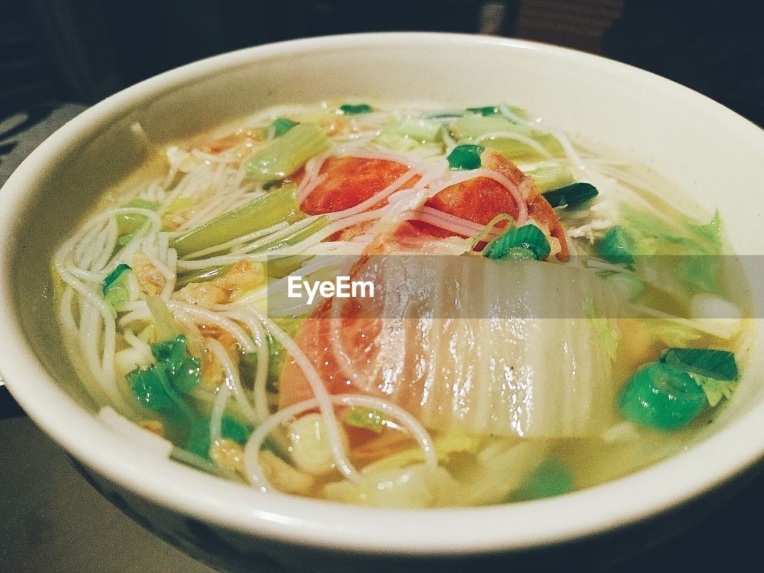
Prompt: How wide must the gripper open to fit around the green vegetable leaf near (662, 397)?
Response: Looks like 1.9 cm.

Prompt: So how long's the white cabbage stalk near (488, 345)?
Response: Probably 5.9 cm.

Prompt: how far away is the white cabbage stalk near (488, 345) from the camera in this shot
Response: It's about 16.1 cm away.

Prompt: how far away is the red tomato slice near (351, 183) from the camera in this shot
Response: That's 21.4 cm.

